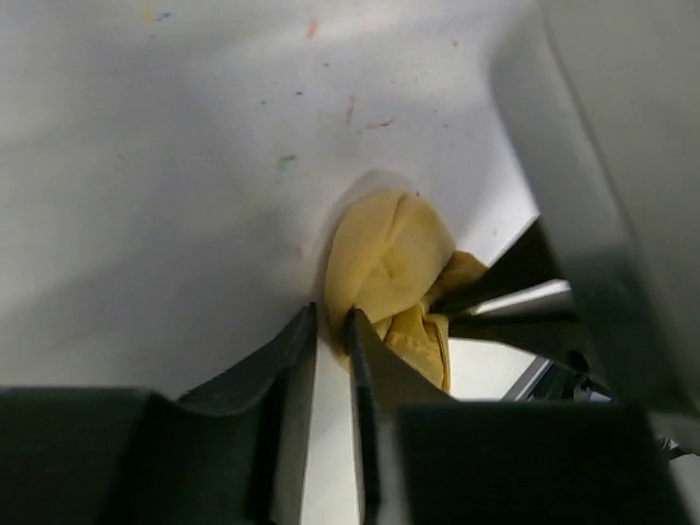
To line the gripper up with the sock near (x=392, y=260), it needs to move 2 centimetres to the right.
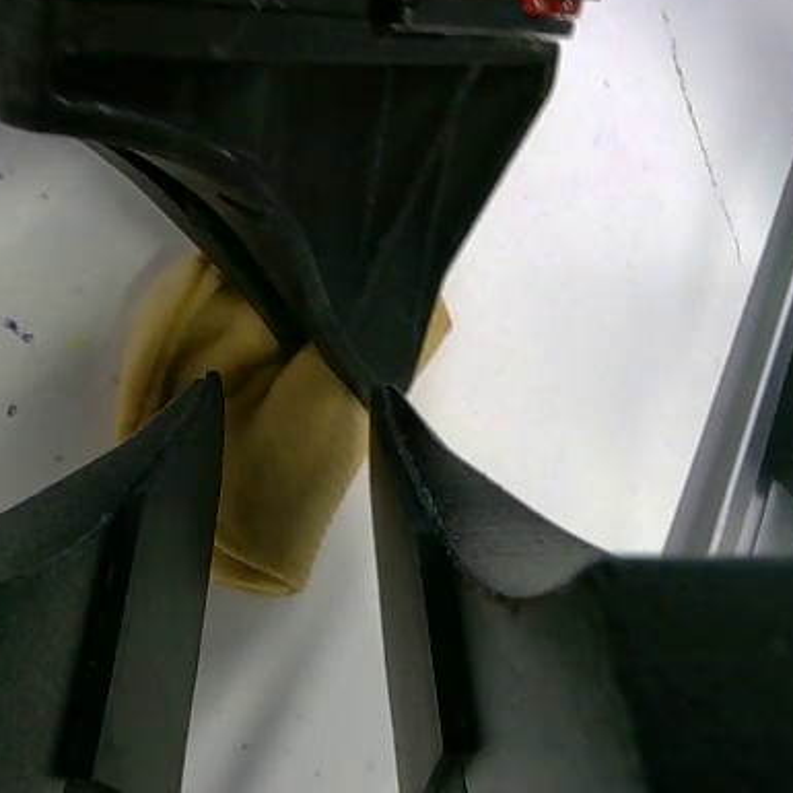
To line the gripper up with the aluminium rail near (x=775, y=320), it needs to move 17 centimetres to the right.
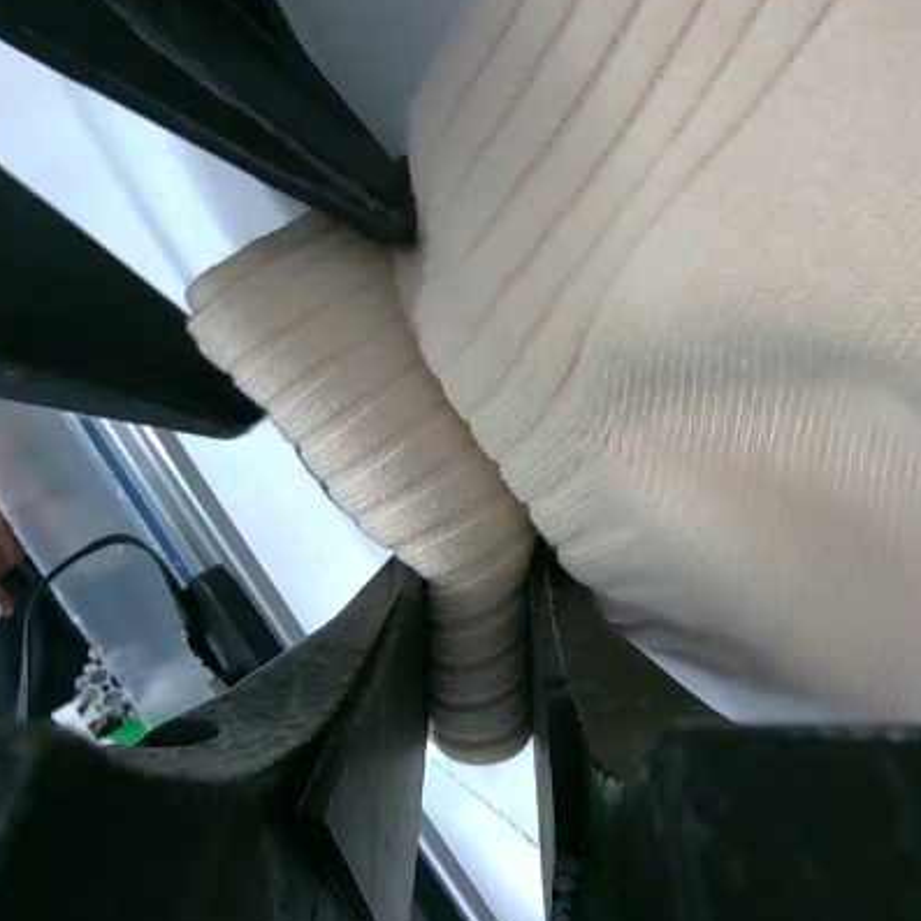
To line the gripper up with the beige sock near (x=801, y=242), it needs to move 3 centimetres to the right.
